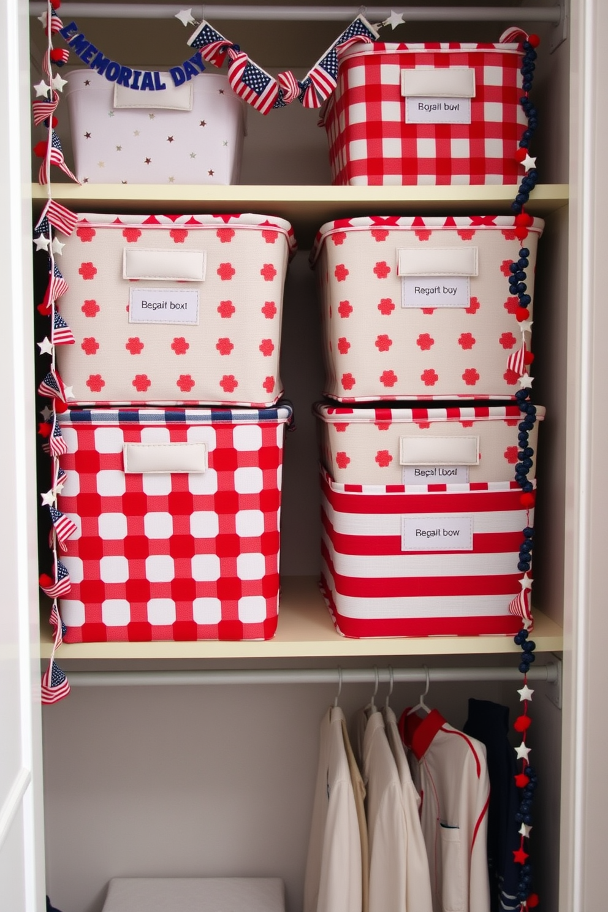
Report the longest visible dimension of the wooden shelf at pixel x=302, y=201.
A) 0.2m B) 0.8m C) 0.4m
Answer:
B
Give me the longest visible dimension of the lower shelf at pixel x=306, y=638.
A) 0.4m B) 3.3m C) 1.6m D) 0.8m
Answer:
D
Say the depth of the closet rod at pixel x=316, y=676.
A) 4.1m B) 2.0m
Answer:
B
